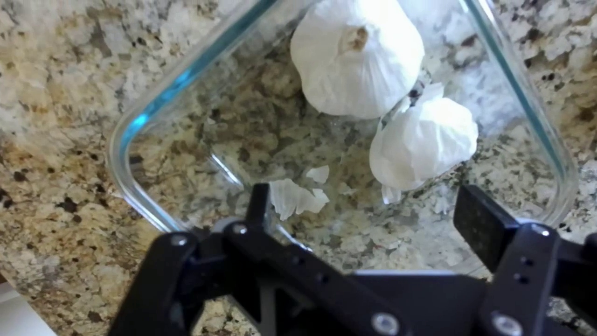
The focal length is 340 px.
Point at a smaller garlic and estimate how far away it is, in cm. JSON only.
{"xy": [422, 142], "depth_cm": 16.3}
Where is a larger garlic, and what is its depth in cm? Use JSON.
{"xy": [357, 61], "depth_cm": 14.5}
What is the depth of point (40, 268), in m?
0.244
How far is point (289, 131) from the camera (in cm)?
20.6
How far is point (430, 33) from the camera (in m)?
0.187
